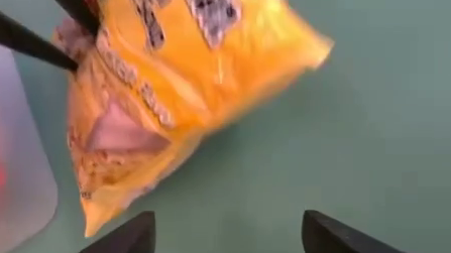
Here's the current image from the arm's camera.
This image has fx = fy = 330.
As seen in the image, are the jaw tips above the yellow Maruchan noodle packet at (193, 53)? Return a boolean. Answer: False
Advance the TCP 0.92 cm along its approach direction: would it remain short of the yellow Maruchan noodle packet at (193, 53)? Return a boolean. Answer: True
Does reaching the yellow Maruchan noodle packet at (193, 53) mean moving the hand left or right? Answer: Left
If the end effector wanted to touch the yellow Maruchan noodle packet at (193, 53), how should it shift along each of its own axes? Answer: 1.5 cm to the left / 5.5 cm up / 2.1 cm forward
